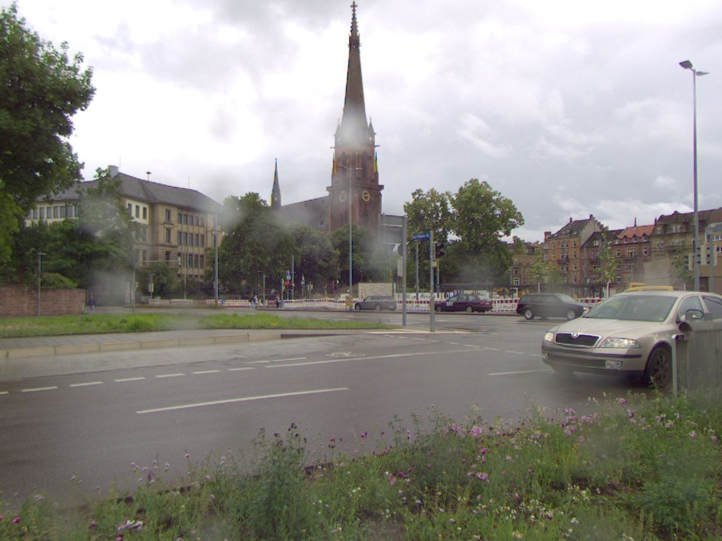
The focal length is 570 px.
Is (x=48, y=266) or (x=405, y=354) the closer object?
(x=405, y=354)

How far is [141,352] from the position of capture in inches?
546

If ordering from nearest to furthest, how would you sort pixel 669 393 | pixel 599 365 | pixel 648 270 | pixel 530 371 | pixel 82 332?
pixel 669 393 < pixel 530 371 < pixel 599 365 < pixel 82 332 < pixel 648 270

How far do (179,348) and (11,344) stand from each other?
393 centimetres

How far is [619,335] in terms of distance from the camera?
9.69 metres

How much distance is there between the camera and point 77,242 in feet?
177

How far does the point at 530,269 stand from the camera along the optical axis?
5055 centimetres

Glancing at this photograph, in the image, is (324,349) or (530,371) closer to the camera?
(530,371)

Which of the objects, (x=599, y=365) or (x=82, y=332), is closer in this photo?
(x=599, y=365)

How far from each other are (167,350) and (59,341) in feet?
8.66

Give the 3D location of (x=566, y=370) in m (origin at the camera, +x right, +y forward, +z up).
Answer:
(3.34, 9.81, -1.60)

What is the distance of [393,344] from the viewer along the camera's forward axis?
1387 centimetres

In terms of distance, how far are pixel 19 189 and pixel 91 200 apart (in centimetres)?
4084

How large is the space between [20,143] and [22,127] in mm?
2074

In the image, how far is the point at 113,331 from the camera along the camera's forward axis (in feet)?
51.1

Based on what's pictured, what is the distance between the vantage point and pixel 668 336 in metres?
6.42

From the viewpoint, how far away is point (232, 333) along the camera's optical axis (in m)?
15.5

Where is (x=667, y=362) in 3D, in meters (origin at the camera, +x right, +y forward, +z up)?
(3.21, 6.39, -0.93)

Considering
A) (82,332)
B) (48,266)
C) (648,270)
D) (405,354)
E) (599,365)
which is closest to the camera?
(599,365)

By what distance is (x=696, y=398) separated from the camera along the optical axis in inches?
245

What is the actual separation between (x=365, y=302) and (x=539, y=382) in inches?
1668

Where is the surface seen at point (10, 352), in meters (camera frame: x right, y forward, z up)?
(-7.93, 12.18, -1.79)

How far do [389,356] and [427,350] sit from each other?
1.41m
